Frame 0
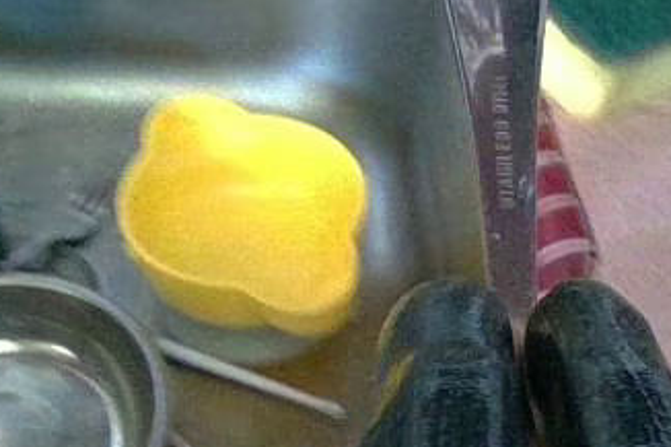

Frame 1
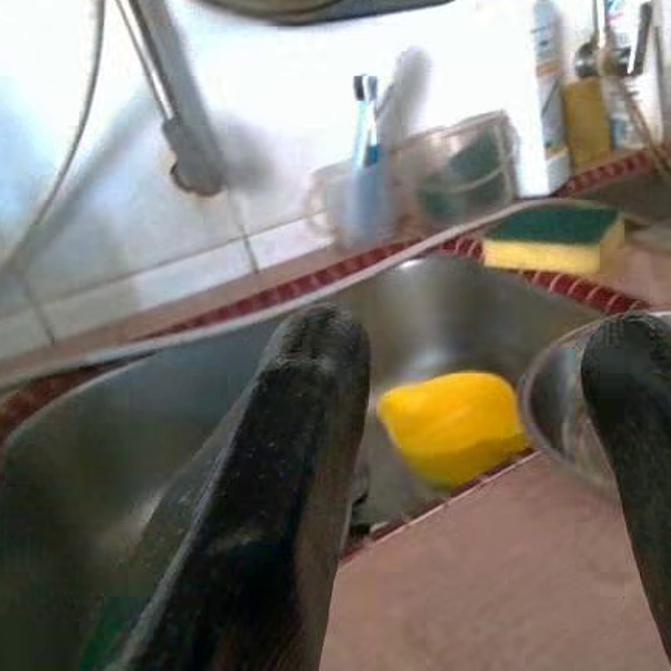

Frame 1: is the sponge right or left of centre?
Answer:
right
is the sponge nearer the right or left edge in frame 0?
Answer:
right
